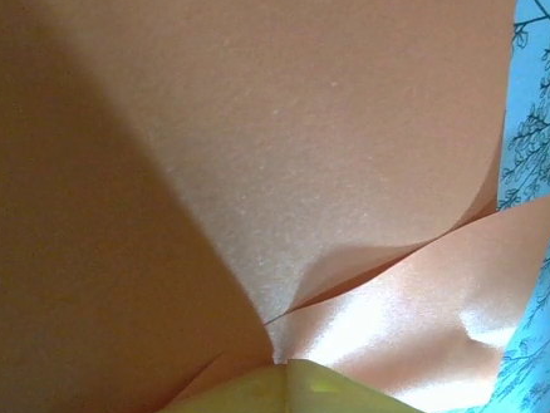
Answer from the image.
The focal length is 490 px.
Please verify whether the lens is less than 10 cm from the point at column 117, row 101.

yes

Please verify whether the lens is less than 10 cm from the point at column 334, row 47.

yes

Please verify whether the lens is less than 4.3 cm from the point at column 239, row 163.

no

